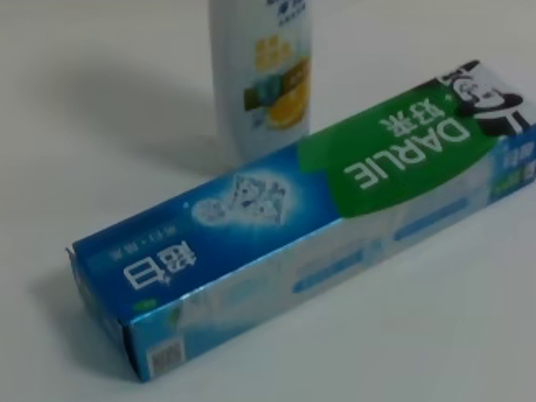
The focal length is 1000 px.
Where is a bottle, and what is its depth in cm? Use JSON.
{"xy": [264, 30], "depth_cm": 44.2}
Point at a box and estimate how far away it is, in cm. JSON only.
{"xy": [309, 221], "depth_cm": 44.7}
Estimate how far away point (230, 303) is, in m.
0.441
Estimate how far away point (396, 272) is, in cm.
48.8
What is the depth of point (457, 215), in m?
0.501
